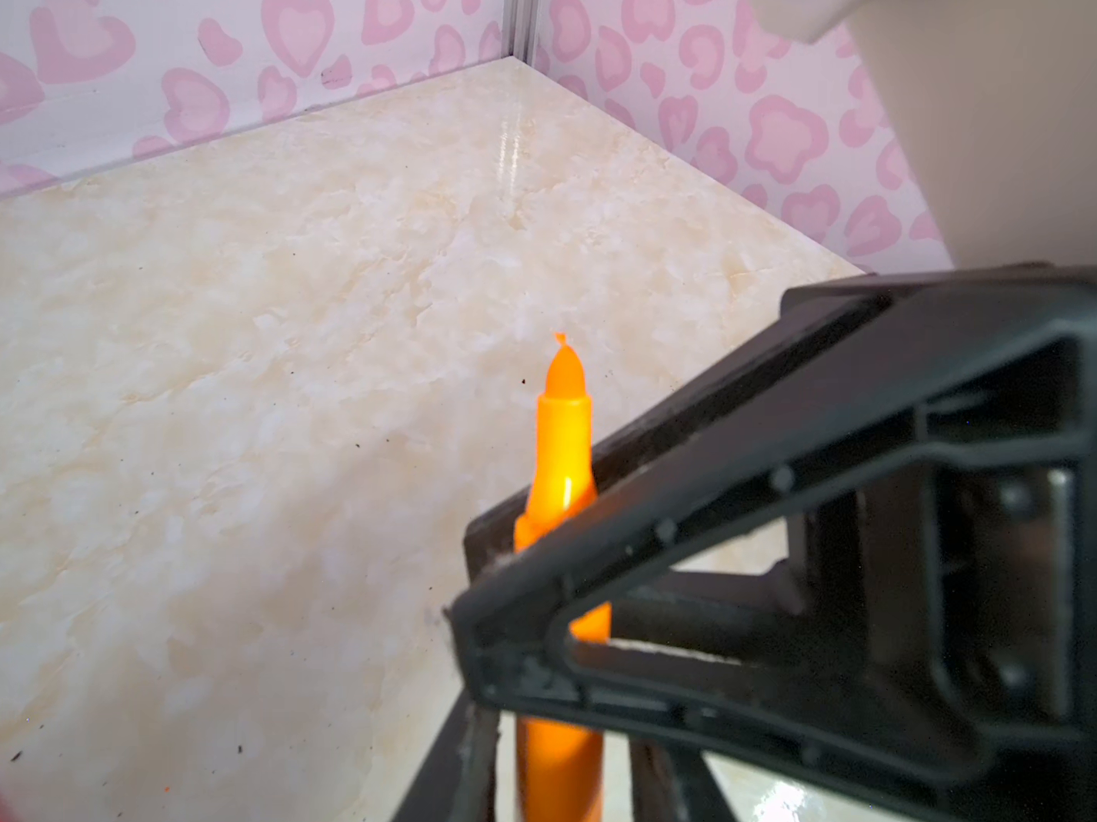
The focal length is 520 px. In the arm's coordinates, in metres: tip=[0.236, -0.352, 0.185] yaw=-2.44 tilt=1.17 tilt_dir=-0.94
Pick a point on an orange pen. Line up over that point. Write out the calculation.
Orange pen: at (557, 747)
Going straight down, the gripper lands at: (556, 695)
Gap right in the image ≈ -0.001 m
Gap up in the image ≈ -0.009 m
Image right, in the arm's axes = (cos(yaw), sin(yaw)) = (cos(-2.44), sin(-2.44)) = (-0.764, -0.645)
Image up, in the arm's axes = (-sin(yaw), cos(yaw)) = (0.645, -0.764)
Move = gap right × image right + gap up × image up = -0.001 × (-0.764, -0.645) + (-0.009) × (0.645, -0.764) = (-0.005, 0.008) m
Goal = tip + move = (0.236, -0.352) + (-0.005, 0.008) = (0.231, -0.344) m
Distance to move = √((-0.005)² + 0.008²) = 0.009 m
Lined up already (within 0.02 m)? 0.009 < 0.02, so yes
